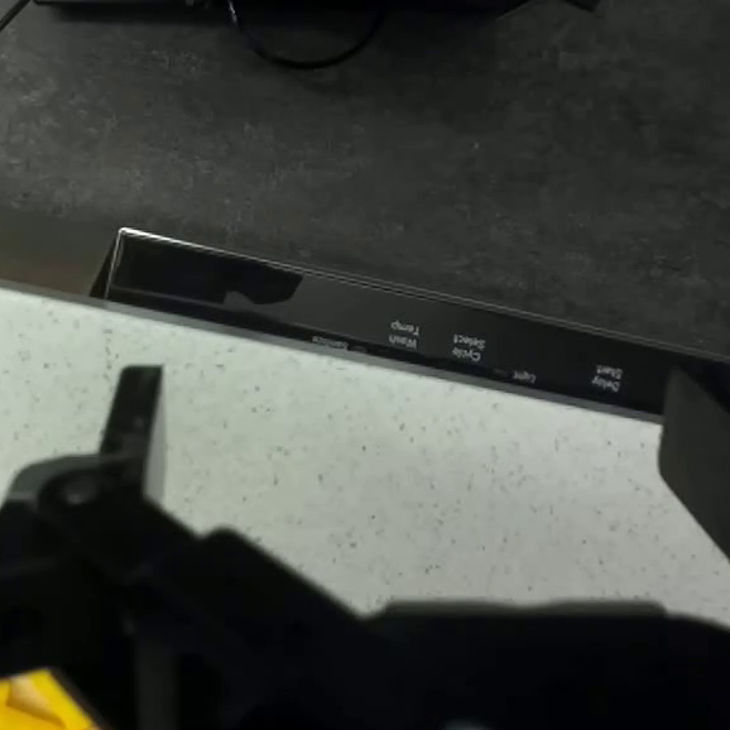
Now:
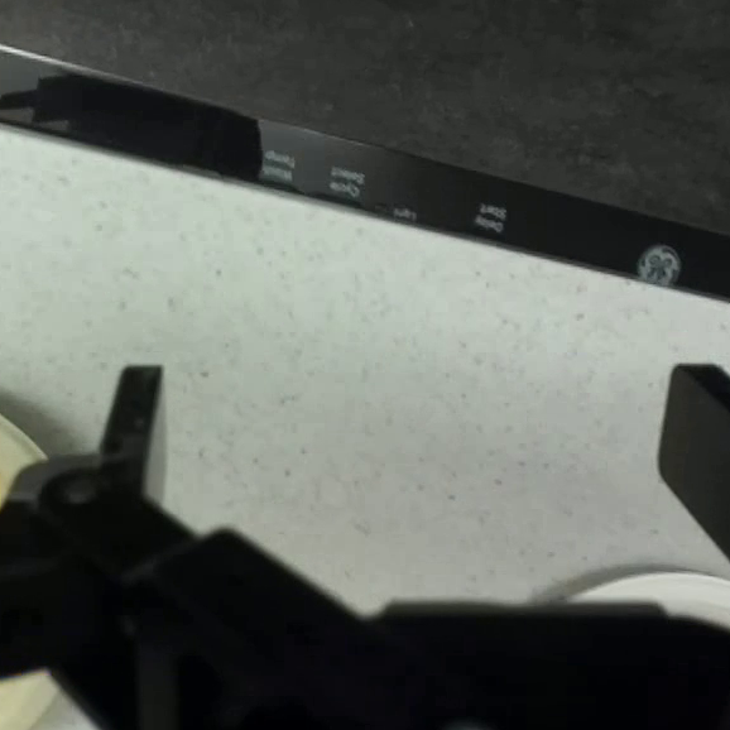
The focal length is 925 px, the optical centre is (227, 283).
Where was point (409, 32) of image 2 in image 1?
[475, 153]
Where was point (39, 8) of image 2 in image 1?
[121, 143]
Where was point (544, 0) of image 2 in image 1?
[607, 119]
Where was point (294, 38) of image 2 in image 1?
[364, 163]
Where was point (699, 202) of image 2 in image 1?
out of view
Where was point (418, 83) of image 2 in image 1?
[486, 202]
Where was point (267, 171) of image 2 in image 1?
[392, 339]
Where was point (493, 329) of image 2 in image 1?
[623, 493]
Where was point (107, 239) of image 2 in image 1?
[259, 418]
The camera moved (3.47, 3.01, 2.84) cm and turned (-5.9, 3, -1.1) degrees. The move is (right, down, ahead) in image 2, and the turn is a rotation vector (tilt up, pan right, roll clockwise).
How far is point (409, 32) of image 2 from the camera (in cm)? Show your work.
Match in image 1: (475, 153)
Lens distortion: small
Without the rotation = (475, 153) rotated by (5.9, -3, 1.1) degrees = (431, 61)
Shift in y = 61 − 32 = 29 px
Pixels from centre = 61 − 283 = -222 px
Depth = (focal length × move down − pixels from centre × move ahead) ÷ shift = (925 × 3.01 − (-222) × 2.84) ÷ 29 = (2784.25 − (-630.48)) ÷ 29 = 3414.73 ÷ 29 = 117.7 cm
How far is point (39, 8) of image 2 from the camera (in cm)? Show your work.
Match in image 1: (121, 143)
Lens distortion: small
Without the rotation = (121, 143) rotated by (5.9, -3, 1.1) degrees = (72, 40)
Shift in x = 72 − 39 = 33 px
Pixels from centre = 72 − 227 = -155 px
Depth = (focal length × move right − pixels from centre × move ahead) ÷ shift = (925 × 3.47 − (-155) × 2.84) ÷ 33 = (3209.75 − (-440.2)) ÷ 33 = 3649.95 ÷ 33 = 110.6 cm
